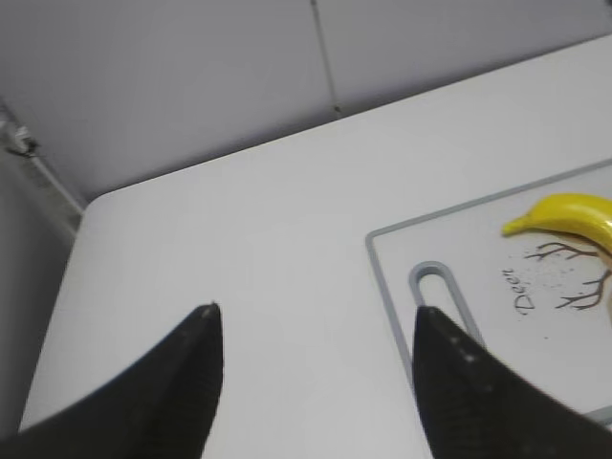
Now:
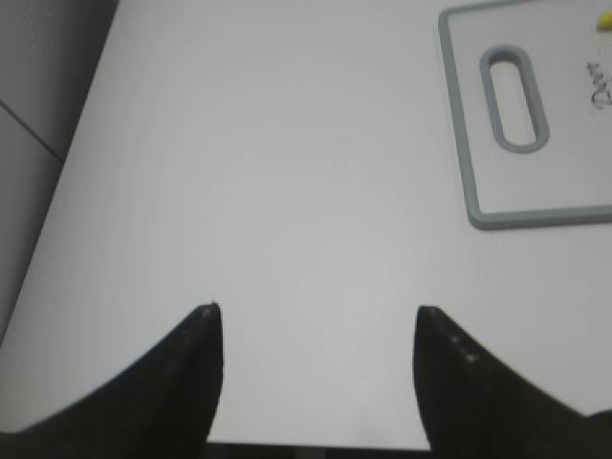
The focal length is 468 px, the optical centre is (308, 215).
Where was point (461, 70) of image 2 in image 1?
[394, 289]
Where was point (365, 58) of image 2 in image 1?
[307, 286]
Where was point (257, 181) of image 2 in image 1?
[219, 441]
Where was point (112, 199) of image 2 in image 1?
out of view
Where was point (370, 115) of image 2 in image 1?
[320, 347]
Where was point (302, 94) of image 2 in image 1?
[253, 332]
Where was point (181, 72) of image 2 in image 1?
[134, 323]
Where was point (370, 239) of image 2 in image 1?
out of view
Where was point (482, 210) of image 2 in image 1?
hidden
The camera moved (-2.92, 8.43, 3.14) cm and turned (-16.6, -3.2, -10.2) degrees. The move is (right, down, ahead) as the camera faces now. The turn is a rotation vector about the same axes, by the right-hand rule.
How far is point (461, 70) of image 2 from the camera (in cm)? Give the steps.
Same point in image 1: (394, 289)
Lens distortion: small
Corrected for the turn = (394, 289) rotated by (16.6, 3.2, 10.2) degrees = (418, 170)
Parallax in y = 170 - 70 = 100 px
Pixels from centre = 170 - 215 = -45 px
Depth = (focal length * move down - pixels from centre * move ahead) / parallax = (468 * 8.43 - (-45) * 3.14) / 100 = (3945.24 - (-141.3)) / 100 = 4086.54 / 100 = 40.9 cm
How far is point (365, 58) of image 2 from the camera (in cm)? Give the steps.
Same point in image 1: (307, 286)
Lens distortion: small
Corrected for the turn = (307, 286) rotated by (16.6, 3.2, 10.2) degrees = (333, 151)
Parallax in y = 151 - 58 = 93 px
Pixels from centre = 151 - 215 = -64 px
Depth = (focal length * move down - pixels from centre * move ahead) / parallax = (468 * 8.43 - (-64) * 3.14) / 93 = (3945.24 - (-200.96)) / 93 = 4146.2 / 93 = 44.6 cm
